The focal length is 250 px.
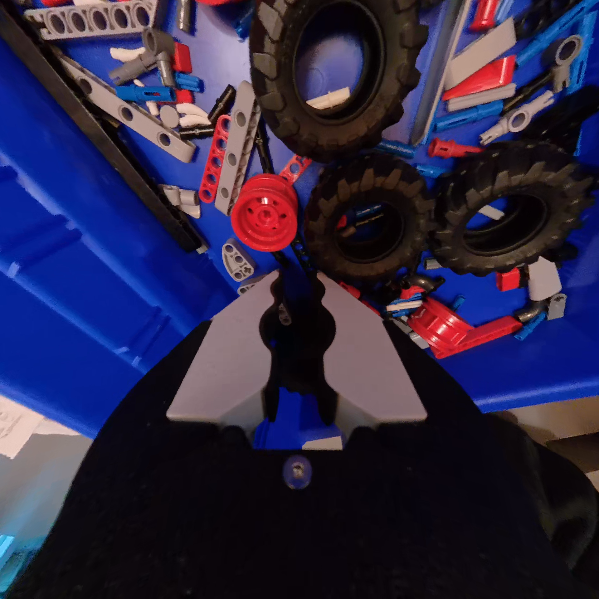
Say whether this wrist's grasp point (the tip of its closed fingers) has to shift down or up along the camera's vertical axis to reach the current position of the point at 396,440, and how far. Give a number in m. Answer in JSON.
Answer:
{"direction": "down", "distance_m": 0.048}

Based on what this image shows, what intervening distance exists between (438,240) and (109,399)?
0.148m

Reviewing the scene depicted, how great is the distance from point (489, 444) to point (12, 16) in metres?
0.194

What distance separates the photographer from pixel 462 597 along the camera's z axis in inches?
1.44

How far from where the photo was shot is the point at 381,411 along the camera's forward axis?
65mm

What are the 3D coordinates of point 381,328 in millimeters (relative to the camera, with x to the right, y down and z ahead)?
(30, 11, 93)

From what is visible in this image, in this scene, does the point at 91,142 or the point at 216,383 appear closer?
the point at 216,383

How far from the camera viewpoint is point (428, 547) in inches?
1.61

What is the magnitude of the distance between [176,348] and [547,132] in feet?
0.526

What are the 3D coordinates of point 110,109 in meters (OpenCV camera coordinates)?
(-0.080, -0.080, 0.106)

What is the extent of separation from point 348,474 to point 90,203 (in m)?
0.131

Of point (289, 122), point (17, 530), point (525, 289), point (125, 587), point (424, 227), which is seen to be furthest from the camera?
point (17, 530)

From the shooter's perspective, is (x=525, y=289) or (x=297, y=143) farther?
(x=525, y=289)

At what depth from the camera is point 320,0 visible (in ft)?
0.228

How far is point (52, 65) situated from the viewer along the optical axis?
9.3 cm

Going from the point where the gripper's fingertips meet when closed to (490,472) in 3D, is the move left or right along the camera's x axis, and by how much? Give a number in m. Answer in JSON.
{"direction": "right", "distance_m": 0.041}

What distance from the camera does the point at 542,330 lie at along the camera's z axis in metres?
0.160

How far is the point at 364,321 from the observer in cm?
9.6

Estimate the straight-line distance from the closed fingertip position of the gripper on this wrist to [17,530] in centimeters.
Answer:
121.1

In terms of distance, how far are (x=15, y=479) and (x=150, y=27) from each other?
0.649 meters

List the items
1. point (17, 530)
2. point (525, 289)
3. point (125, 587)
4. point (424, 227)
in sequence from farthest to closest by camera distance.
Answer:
point (17, 530), point (525, 289), point (424, 227), point (125, 587)

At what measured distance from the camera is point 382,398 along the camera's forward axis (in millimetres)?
68

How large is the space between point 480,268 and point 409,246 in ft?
0.134

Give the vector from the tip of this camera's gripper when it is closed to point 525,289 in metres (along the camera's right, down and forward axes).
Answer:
(0.141, 0.008, 0.004)

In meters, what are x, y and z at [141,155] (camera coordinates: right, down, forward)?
(-0.077, -0.070, 0.122)

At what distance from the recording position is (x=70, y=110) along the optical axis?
100 mm
